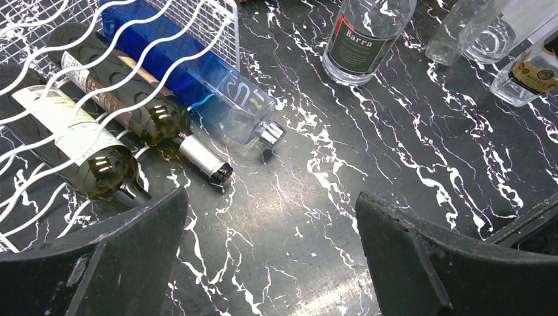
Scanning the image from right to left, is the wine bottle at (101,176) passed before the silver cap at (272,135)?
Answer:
No
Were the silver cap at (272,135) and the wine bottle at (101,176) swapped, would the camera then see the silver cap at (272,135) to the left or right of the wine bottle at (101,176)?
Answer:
Left
